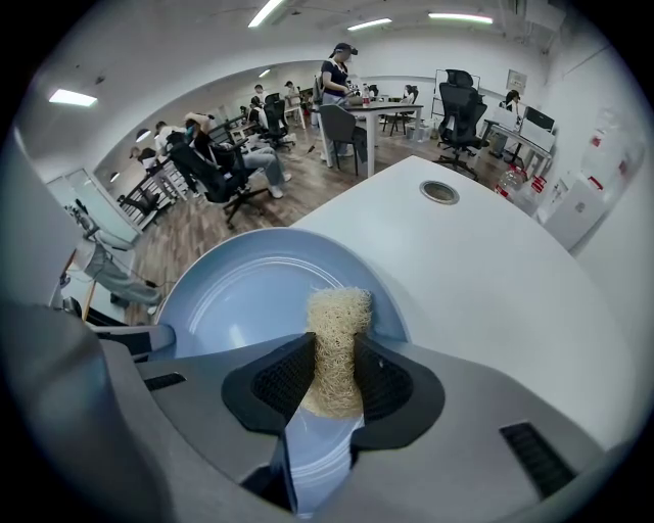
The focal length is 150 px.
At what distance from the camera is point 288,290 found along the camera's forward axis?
0.15m

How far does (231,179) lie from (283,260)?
5.179 feet

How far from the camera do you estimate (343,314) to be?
4.12 inches

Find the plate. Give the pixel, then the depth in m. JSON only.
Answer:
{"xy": [245, 297], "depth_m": 0.155}

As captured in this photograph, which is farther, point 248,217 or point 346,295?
point 248,217

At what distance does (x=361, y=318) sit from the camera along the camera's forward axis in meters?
0.10

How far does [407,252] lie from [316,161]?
97.10 inches

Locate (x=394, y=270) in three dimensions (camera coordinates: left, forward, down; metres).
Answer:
(-0.060, 0.150, 0.010)

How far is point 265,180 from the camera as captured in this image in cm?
201.5

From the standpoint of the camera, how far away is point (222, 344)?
0.14 metres

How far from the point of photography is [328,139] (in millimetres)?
1627

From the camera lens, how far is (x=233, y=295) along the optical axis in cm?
15.6

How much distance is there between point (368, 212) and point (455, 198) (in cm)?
14.5

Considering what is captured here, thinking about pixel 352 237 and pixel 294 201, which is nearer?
pixel 352 237

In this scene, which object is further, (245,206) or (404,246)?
(245,206)

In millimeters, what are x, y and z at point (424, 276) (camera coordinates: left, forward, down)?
(-89, 142, 16)

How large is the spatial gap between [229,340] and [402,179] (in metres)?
0.34

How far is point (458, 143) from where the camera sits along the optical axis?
116.9 centimetres
